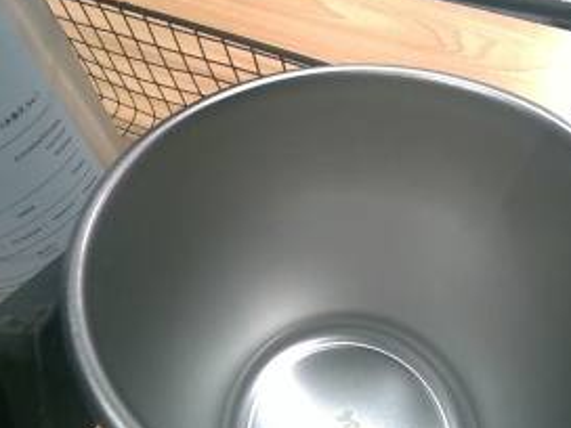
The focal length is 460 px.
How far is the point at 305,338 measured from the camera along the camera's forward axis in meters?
0.126

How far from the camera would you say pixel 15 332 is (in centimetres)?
6.2

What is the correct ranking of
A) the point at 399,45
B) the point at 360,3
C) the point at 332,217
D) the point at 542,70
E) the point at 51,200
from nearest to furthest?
the point at 332,217 → the point at 51,200 → the point at 542,70 → the point at 399,45 → the point at 360,3

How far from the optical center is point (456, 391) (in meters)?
0.106

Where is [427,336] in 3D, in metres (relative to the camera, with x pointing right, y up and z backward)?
(0.037, -0.032, -0.116)

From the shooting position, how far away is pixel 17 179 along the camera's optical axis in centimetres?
13.9

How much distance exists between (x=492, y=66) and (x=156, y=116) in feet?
0.660

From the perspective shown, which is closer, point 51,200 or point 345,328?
point 345,328

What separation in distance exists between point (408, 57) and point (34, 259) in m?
0.230

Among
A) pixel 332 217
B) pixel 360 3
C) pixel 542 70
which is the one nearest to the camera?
pixel 332 217

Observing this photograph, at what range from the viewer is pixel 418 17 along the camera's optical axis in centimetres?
30.1

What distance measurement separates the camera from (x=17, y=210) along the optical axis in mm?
145

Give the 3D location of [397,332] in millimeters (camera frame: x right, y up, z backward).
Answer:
(30, -32, -121)

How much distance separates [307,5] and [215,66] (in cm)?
8.7

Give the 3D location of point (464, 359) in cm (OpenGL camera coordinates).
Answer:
(4.3, -3.5, -10.5)

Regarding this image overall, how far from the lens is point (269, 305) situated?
4.76 inches

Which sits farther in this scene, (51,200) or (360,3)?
(360,3)

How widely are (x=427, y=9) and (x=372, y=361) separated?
0.269 metres

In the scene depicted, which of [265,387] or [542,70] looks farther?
[542,70]

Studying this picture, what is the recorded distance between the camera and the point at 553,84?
0.253m

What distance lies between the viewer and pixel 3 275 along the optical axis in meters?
0.160

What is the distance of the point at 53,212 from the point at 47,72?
45mm

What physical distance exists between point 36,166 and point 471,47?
0.252 metres
